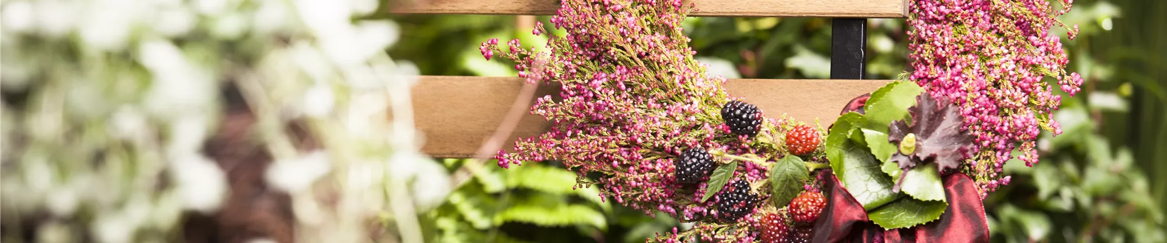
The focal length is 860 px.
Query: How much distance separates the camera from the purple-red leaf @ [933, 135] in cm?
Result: Approx. 42.9 centimeters
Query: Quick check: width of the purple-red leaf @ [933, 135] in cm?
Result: Approx. 4.2 centimeters
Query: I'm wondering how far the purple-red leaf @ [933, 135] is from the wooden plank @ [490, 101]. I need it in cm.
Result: Approx. 26.1 centimeters
